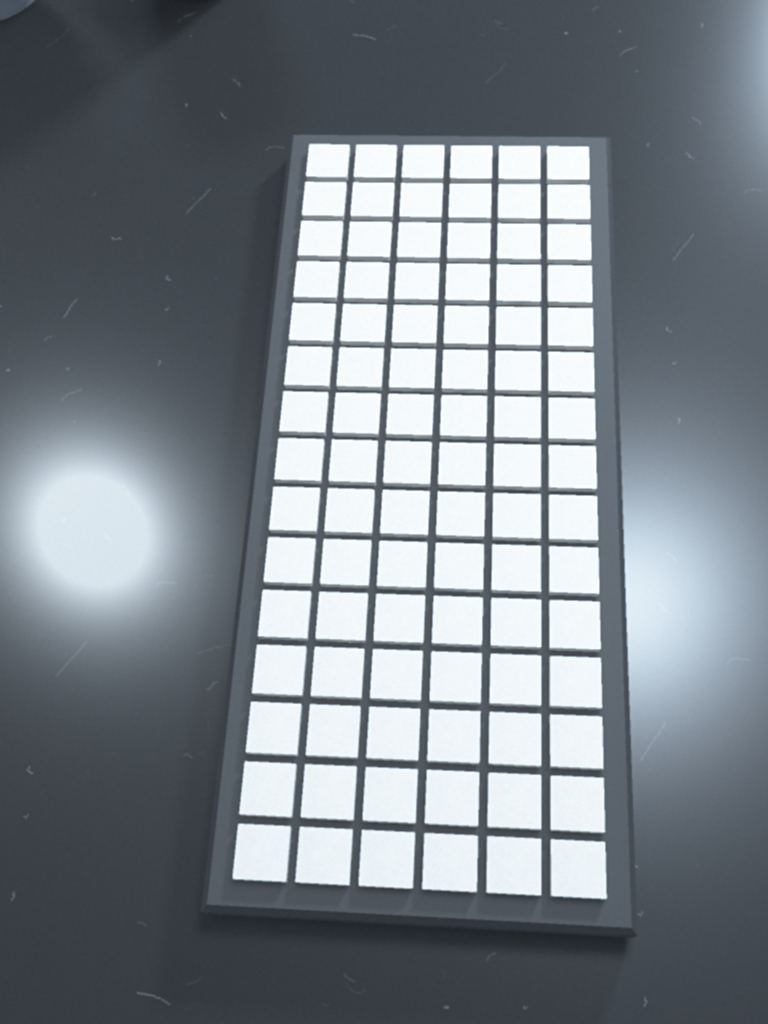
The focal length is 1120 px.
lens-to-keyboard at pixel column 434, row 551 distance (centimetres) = 37.8
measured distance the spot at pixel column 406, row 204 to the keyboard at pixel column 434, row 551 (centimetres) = 14.5
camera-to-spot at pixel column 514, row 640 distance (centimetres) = 36.1
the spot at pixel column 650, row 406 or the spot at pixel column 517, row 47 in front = spot at pixel column 650, row 406
